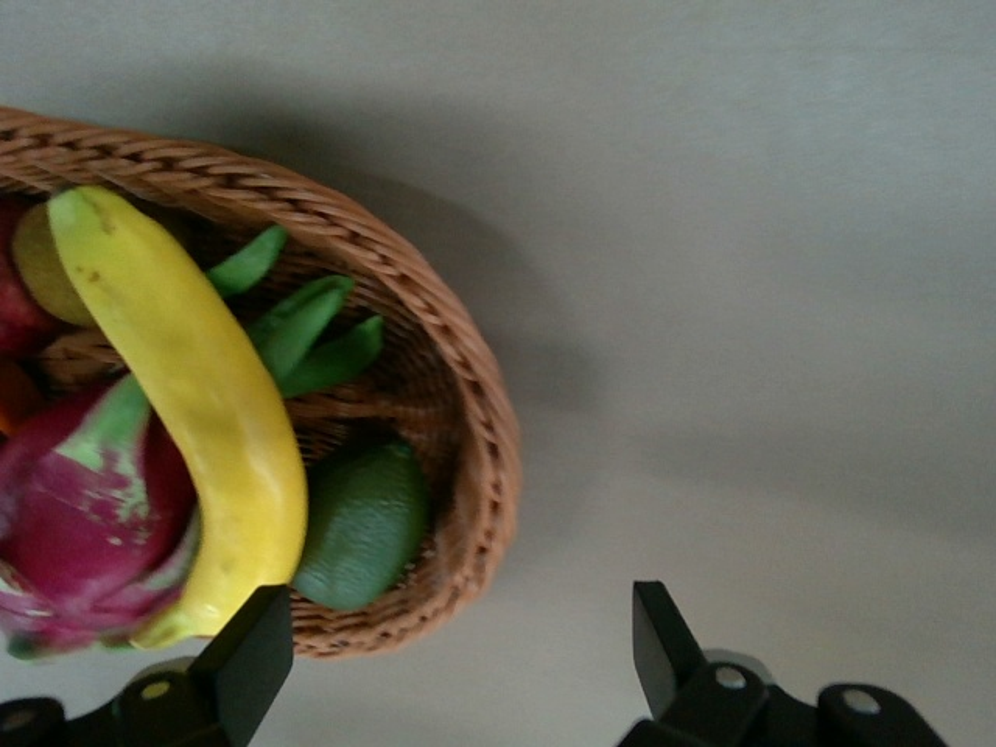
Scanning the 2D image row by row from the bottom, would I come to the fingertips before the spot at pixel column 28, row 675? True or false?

False.

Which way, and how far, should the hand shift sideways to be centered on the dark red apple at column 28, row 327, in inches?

Approximately 7.0 in to the left.

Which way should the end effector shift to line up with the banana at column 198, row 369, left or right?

My answer: left.

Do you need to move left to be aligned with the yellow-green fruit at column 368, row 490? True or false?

True.

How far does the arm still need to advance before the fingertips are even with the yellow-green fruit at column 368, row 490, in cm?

I'd say 9.5 cm.

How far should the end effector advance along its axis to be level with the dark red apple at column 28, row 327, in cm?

8.5 cm more.

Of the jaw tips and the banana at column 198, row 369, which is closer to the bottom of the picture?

The jaw tips are closer to the bottom edge than the banana at column 198, row 369.

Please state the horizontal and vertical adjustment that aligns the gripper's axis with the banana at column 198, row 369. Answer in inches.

Go 3.8 in to the left and 2.2 in up.

